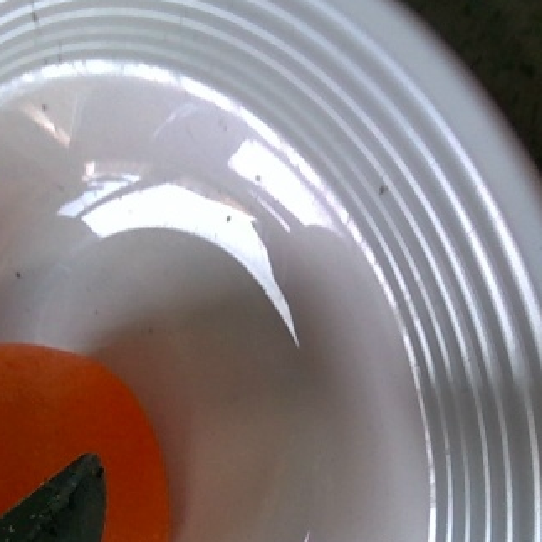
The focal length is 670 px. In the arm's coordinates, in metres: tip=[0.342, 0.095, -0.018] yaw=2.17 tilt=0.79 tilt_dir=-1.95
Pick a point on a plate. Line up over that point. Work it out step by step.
Plate: at (165, 146)
Spot straight below the gripper: (405, 470)
Offset right in the image ≈ -0.052 m
Offset up in the image ≈ 0.062 m
Image right, in the arm's axes = (cos(yaw), sin(yaw)) = (cos(2.17), sin(2.17)) = (-0.564, 0.826)
Image up, in the arm's axes = (-sin(yaw), cos(yaw)) = (-0.826, -0.564)
Move = offset right * image right + offset up * image up = -0.052 * (-0.564, 0.826) + 0.062 * (-0.826, -0.564) = (-0.022, -0.078) m
Goal = tip + move = (0.342, 0.095) + (-0.022, -0.078) = (0.320, 0.017) m
Distance to move = sqrt((-0.022)^2 + (-0.078)^2) = 0.081 m
Lined up before moving (within 0.02 m)? 0.081 >= 0.02, so no
